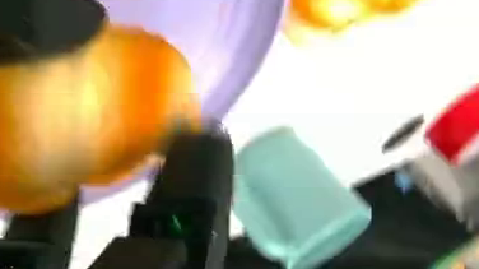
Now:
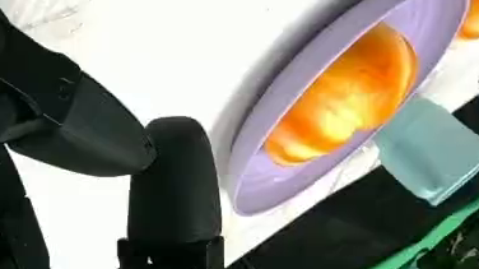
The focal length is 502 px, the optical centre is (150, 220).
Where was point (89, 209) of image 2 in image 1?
out of view
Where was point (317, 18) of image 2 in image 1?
out of view
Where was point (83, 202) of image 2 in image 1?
out of view
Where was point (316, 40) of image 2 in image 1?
out of view
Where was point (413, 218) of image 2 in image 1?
out of view
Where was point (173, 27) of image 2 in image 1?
out of view
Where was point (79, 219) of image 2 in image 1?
out of view
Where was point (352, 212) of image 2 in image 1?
out of view
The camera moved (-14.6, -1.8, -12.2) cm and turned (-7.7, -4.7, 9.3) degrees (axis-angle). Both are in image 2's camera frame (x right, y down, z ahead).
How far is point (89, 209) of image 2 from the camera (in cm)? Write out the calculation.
Match in image 1: out of view, so can't triangulate
Depth ≈ 28.2 cm
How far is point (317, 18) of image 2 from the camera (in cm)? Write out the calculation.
Match in image 1: out of view, so can't triangulate
Depth ≈ 26.7 cm
